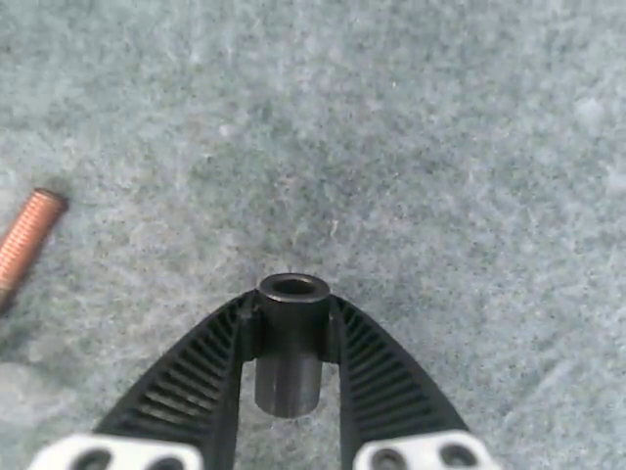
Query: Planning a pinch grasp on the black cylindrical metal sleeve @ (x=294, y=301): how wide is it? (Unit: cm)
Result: approx. 1.7 cm
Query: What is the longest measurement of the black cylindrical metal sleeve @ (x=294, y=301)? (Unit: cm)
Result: approx. 3.9 cm
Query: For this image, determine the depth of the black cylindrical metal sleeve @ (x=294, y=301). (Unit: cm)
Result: approx. 11.2 cm
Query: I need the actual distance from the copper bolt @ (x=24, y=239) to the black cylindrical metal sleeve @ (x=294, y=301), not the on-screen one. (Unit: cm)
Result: approx. 8.3 cm
